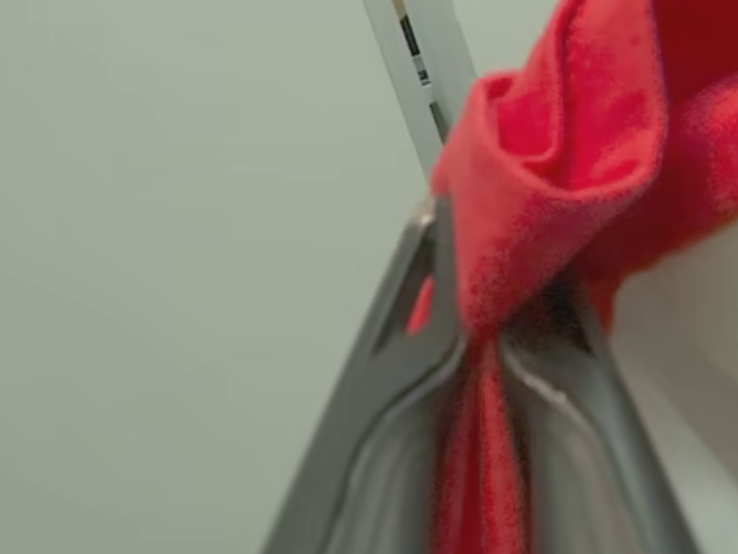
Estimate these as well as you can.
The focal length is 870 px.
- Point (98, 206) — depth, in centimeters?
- 57.4cm
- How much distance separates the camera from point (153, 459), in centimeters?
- 59.3cm
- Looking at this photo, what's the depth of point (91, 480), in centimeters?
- 57.2cm
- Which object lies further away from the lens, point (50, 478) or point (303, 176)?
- Point (303, 176)
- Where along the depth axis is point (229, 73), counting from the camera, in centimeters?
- 62.4cm
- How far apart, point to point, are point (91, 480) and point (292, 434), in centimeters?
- 14.4cm
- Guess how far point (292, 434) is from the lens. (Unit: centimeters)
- 64.8cm
